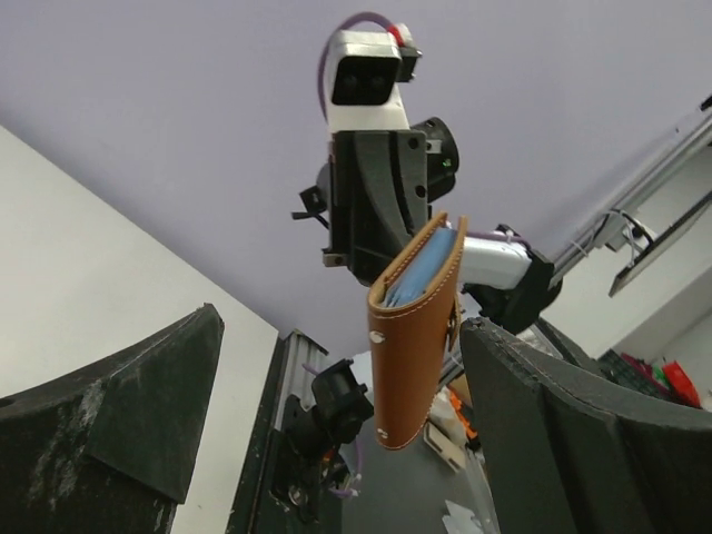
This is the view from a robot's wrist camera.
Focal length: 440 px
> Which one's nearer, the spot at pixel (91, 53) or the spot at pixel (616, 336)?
The spot at pixel (91, 53)
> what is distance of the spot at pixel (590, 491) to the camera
6.9cm
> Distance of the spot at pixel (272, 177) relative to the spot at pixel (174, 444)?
72.4cm
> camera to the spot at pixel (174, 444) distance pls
11.4cm
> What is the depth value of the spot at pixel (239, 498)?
50.3cm
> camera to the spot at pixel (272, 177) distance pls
79.6cm
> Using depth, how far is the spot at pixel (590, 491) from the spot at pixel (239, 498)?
52.1cm
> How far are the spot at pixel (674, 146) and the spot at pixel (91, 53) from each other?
103.0cm
